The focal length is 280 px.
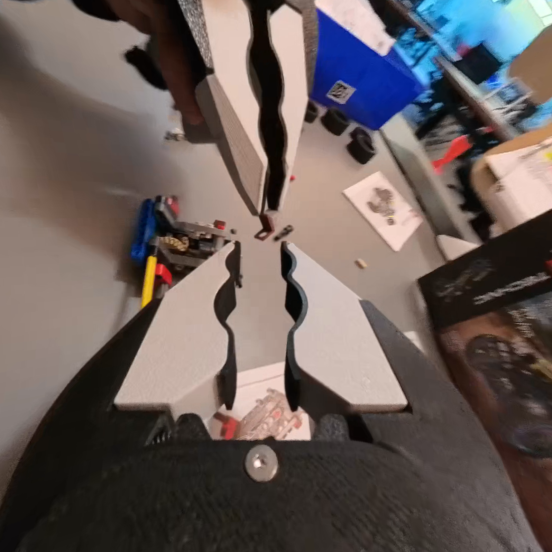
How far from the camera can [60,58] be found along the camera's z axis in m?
0.220

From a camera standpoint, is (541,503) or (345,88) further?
(345,88)

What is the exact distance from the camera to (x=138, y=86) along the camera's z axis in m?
0.256

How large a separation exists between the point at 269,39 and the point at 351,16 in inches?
22.05

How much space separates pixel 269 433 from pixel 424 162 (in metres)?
0.680

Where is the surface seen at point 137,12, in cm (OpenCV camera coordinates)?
(-7.8, -14.9, 14.9)

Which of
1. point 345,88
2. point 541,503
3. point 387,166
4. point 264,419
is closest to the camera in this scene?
point 264,419

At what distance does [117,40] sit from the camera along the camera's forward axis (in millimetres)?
270

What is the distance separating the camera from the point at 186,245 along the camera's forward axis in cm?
18.5

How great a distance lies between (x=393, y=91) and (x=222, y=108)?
498mm

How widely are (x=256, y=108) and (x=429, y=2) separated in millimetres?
7060

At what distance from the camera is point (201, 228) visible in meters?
0.187

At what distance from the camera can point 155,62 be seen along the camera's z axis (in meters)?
0.169

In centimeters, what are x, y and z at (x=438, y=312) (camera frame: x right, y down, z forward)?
(17.9, 3.9, 32.1)

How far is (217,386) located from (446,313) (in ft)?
1.029

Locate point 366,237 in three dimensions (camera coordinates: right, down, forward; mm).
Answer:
(110, -48, 348)

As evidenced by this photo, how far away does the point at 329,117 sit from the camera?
43.4 cm

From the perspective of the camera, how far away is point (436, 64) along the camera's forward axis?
1.849m

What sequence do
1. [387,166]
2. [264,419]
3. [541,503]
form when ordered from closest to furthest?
[264,419] → [541,503] → [387,166]

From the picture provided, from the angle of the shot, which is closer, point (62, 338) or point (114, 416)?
point (114, 416)

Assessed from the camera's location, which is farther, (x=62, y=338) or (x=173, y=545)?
(x=62, y=338)

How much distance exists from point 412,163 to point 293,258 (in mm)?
601

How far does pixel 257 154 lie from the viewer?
0.131 metres
